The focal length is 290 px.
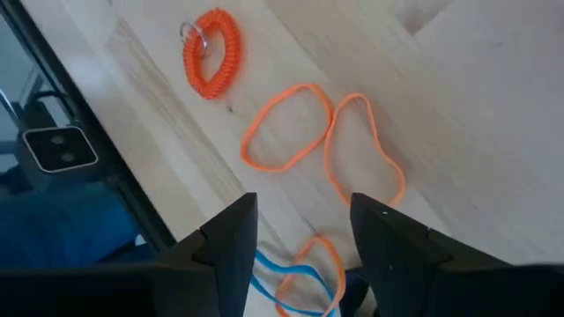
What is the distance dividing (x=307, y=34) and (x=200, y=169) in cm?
12.5

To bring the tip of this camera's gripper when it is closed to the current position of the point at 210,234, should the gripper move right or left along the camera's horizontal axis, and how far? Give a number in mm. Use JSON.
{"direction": "left", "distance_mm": 28}

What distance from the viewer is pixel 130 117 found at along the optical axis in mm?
247

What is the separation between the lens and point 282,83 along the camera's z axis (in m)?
0.18

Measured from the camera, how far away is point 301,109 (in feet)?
0.58

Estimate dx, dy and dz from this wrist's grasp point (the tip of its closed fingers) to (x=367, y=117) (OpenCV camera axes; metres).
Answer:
(0.039, -0.041, 0.053)

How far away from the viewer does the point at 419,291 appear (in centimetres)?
6.4

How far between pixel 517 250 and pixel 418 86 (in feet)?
0.32

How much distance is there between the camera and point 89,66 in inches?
10.21

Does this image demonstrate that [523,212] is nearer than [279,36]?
Yes

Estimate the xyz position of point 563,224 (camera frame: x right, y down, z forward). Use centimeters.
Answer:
(13.2, 3.1, 13.2)

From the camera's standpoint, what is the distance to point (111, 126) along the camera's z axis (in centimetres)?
26.0

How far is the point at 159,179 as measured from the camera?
0.801ft

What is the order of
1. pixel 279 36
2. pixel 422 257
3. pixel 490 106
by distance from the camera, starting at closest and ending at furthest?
pixel 422 257 < pixel 490 106 < pixel 279 36

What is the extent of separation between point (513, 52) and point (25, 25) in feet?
1.34

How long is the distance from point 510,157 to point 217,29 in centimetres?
18.5

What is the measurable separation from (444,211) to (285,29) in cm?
13.9

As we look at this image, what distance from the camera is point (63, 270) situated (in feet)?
0.11

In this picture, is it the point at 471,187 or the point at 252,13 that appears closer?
the point at 471,187

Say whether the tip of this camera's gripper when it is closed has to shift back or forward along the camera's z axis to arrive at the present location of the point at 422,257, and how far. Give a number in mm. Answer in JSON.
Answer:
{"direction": "back", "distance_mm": 46}

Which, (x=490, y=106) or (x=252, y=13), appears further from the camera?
(x=252, y=13)

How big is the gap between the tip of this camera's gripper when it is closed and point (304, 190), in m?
0.08

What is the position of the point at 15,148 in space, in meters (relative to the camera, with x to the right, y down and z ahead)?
(-0.214, -0.007, 0.228)

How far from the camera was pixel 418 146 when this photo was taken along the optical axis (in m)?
0.15

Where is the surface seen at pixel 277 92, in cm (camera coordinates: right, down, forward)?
(-0.2, -4.1, 18.3)

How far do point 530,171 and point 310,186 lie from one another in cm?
11.2

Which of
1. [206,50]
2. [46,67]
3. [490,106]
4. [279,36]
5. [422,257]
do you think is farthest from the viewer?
[46,67]
